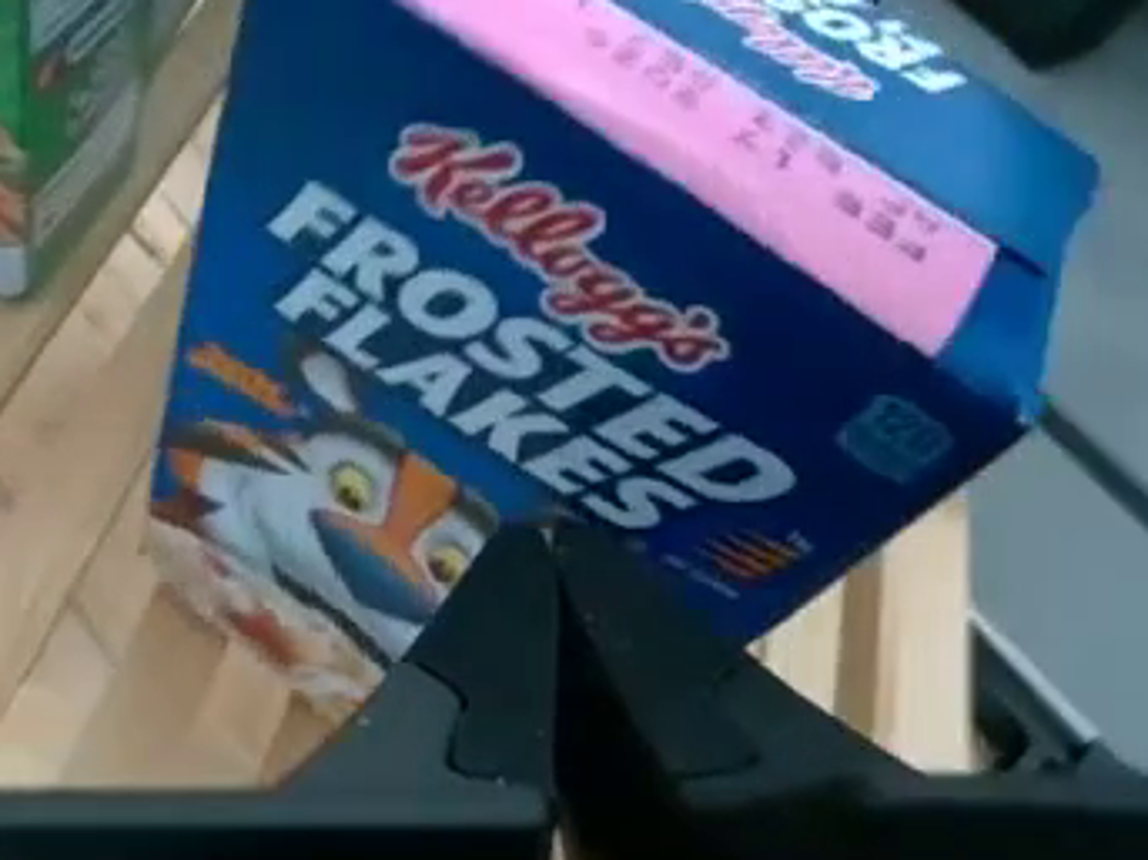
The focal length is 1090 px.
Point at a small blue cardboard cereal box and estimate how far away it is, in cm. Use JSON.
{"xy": [630, 252], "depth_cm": 8.5}
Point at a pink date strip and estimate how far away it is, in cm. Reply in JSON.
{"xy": [771, 175], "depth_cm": 8.2}
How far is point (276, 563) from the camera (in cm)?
14.8
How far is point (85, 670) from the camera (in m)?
0.165
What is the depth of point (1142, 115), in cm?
227.9
